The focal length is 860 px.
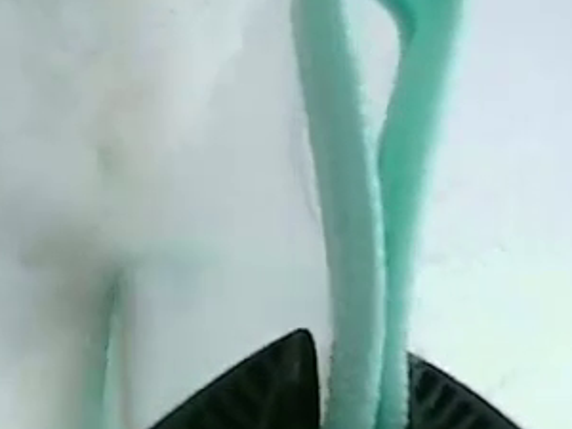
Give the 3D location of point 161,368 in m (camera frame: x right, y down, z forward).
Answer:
(-0.044, 0.055, 0.313)

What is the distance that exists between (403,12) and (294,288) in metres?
0.191

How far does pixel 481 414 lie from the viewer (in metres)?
0.118

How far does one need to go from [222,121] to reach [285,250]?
55mm

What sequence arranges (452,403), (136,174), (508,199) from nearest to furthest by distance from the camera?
(452,403), (136,174), (508,199)

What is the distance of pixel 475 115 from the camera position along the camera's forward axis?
15.54 inches

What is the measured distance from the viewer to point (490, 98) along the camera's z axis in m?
0.400

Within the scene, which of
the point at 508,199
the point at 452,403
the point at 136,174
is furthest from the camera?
the point at 508,199

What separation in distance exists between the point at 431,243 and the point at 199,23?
13.3 centimetres

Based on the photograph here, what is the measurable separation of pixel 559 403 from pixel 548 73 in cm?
16.3

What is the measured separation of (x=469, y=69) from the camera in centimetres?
39.6

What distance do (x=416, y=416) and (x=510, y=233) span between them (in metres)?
0.291

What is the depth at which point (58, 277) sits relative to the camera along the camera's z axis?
0.988ft

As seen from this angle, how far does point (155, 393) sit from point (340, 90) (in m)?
0.201

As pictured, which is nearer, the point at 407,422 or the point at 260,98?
the point at 407,422

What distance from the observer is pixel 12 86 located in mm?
303

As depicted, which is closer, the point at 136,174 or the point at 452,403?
the point at 452,403

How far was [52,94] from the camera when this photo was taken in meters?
0.308

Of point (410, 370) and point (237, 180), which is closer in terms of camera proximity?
point (410, 370)

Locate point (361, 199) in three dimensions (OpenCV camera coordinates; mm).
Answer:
(11, -2, 131)

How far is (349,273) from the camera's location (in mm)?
129

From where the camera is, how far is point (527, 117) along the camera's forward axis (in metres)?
0.410

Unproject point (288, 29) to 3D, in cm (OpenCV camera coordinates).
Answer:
(0.2, -7.4, 35.4)
